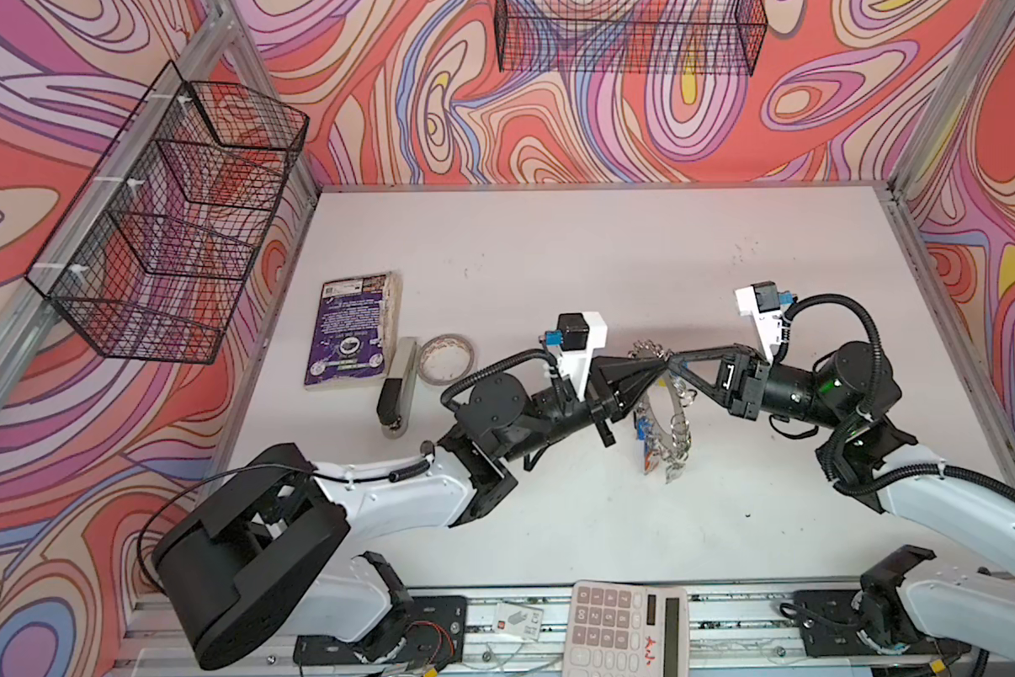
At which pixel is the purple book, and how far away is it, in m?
(353, 342), 0.975 m
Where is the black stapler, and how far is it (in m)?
(393, 406), 0.865 m
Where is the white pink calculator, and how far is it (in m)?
(624, 642), 0.720 m
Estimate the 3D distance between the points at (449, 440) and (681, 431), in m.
0.257
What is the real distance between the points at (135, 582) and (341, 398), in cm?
31.4
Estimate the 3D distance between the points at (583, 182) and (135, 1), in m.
0.781
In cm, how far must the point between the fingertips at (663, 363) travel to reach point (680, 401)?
4.6
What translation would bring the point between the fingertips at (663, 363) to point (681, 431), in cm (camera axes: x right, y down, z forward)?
1.9, 7.6, -0.8
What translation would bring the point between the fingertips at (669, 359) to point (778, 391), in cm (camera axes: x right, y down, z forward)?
11.3, 2.8, -4.0
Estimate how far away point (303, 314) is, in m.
1.059
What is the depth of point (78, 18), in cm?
69.5
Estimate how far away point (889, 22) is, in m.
1.034
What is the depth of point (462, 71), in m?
1.086
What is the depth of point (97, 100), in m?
0.721
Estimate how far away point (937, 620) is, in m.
0.606
